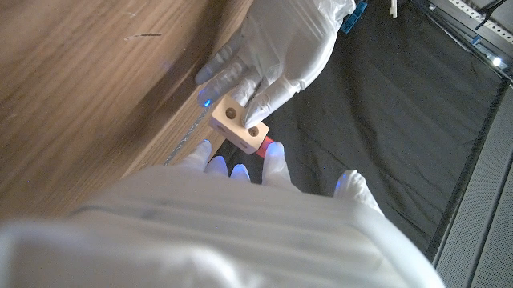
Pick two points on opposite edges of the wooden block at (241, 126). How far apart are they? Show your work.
Physical size: about 6.0 cm
Opposite edges: (215, 108), (262, 142)
Size in pixels = sqrt((262 - 215)^2 + (142 - 108)^2) = 58 px
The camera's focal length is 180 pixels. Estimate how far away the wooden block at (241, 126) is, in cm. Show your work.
Distance from the camera = focal length * physical size / size in pixels = 180 * 6.0 / 58 = 18.6 cm
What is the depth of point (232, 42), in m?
0.228
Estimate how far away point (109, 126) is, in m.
0.189
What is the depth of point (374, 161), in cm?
66.7
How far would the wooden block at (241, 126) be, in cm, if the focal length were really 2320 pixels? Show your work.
Distance from the camera = focal length * physical size / size in pixels = 2320 * 6.0 / 58 = 240.0 cm
